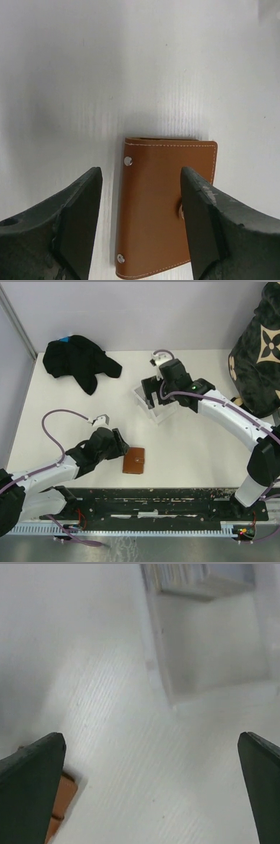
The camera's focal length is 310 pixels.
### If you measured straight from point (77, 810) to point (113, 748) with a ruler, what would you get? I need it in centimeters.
8.2 centimeters

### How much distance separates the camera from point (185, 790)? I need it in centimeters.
32.8 centimeters

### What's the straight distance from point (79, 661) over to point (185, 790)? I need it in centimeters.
17.6 centimeters

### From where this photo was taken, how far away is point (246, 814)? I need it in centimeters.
32.0 centimeters

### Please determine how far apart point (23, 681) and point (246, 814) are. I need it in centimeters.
27.7 centimeters

